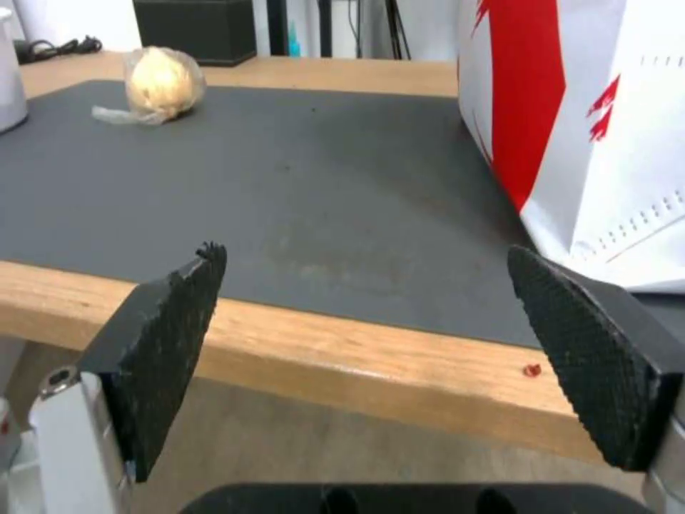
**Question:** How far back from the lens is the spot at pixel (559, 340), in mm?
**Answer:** 101

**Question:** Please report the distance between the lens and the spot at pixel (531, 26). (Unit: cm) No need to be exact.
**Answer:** 20

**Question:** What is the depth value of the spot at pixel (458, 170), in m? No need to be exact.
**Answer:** 0.34

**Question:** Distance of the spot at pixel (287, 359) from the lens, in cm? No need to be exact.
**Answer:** 18

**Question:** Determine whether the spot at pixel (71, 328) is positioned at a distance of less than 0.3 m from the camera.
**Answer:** yes

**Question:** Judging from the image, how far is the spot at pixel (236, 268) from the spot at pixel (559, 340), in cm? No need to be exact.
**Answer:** 20

